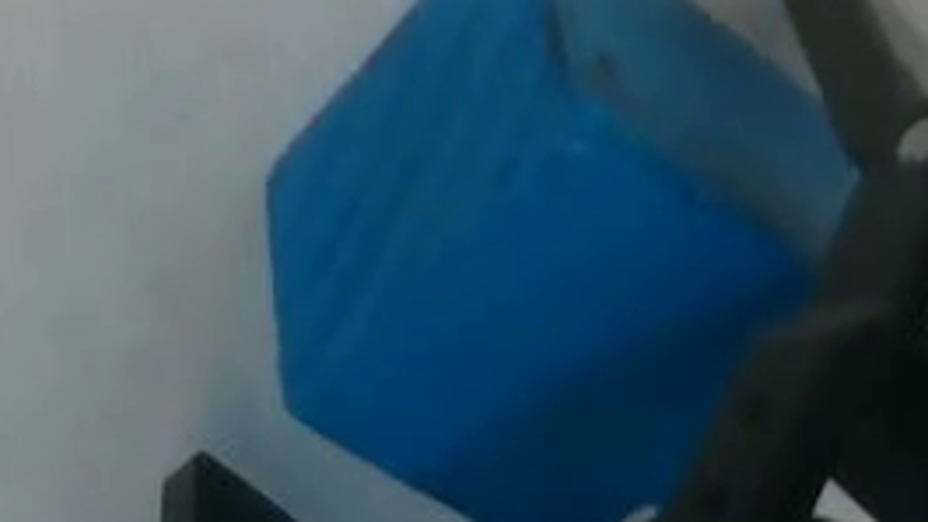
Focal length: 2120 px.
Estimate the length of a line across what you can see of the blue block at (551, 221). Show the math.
Physical size ~ 6.6 cm
Opposite edges: (375, 460), (705, 15)
Size in pixels = sqrt((705 - 375)**2 + (460 - 15)**2) = 554 px
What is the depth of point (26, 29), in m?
0.254
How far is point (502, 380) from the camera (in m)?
0.229
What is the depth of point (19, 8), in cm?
25.2
